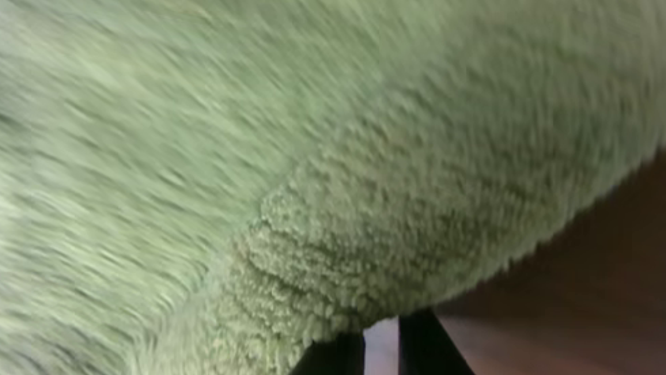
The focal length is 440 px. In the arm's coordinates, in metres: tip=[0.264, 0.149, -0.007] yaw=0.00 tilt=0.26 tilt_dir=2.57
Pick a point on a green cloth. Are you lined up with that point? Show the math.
Green cloth: at (290, 116)
Where the gripper would land: (378, 316)
Gap right in the picture ≈ -0.019 m
Gap up in the picture ≈ 0.044 m
Picture right, in the arm's axes = (cos(yaw), sin(yaw)) = (cos(0.00), sin(0.00)) = (1.000, 0.000)
Picture up, in the arm's axes = (-sin(yaw), cos(yaw)) = (0.000, 1.000)
Move = gap right × picture right + gap up × picture up = -0.019 × (1.000, 0.000) + 0.044 × (0.000, 1.000) = (-0.019, 0.044) m
Goal = tip + move = (0.264, 0.149) + (-0.019, 0.044) = (0.245, 0.193) m
Distance to move = √((-0.019)² + 0.044²) = 0.048 m
Lined up (within 0.02 m)? 0.048 ≥ 0.02, so no
